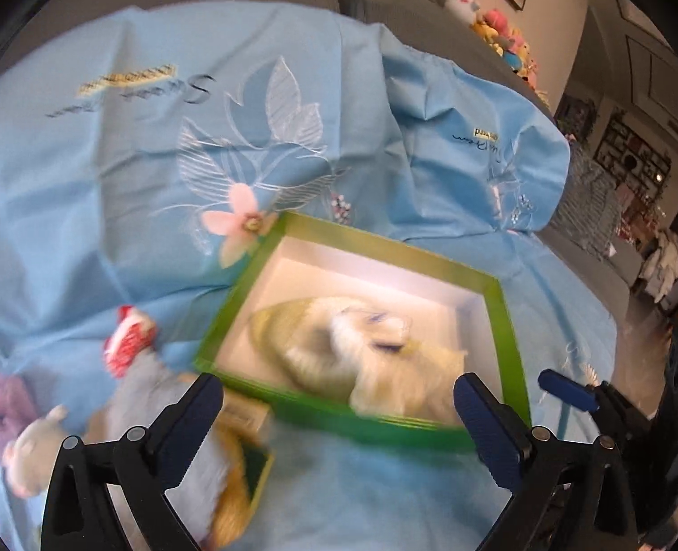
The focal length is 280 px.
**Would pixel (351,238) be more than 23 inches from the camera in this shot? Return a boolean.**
false

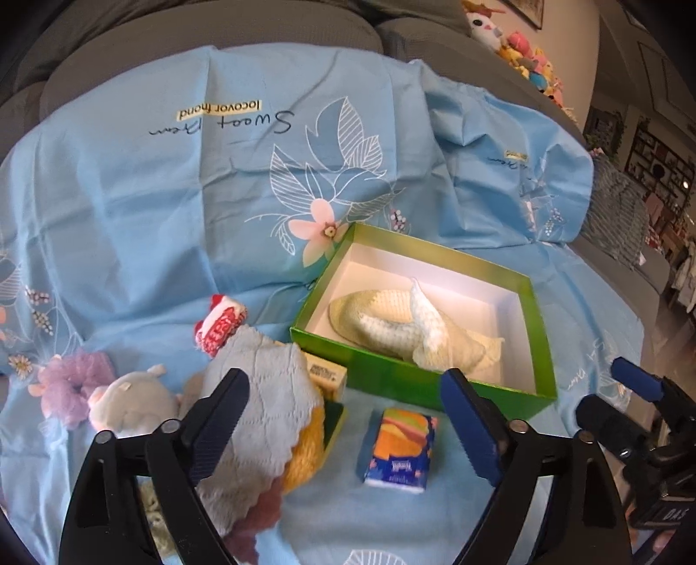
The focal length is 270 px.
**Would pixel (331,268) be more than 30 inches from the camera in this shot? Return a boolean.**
false

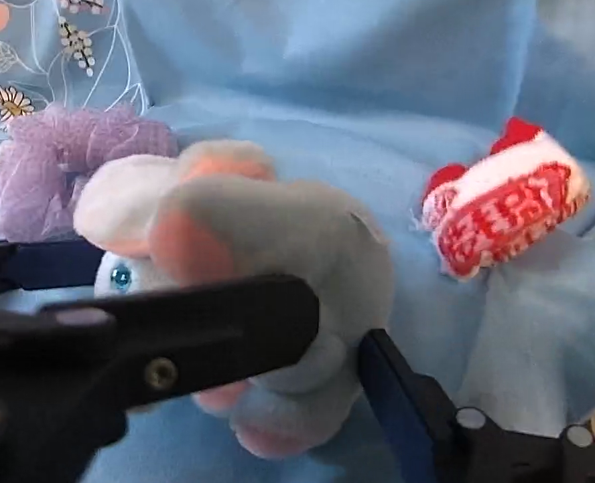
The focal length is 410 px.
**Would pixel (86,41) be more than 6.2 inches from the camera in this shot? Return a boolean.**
true

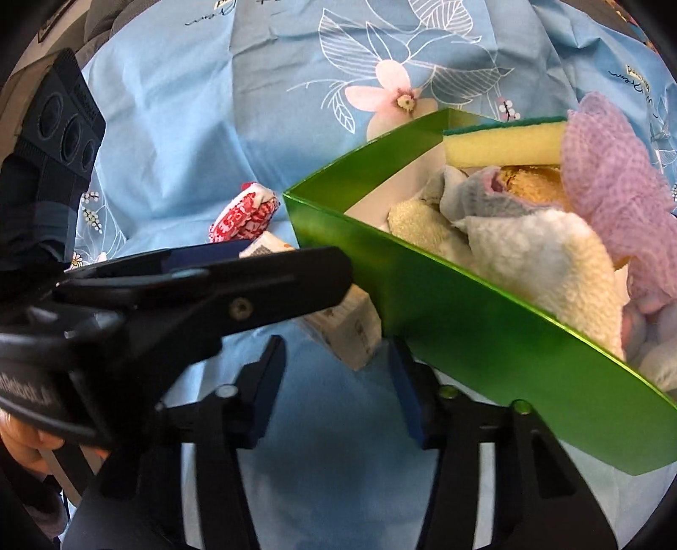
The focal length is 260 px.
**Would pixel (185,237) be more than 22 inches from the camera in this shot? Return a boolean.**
false

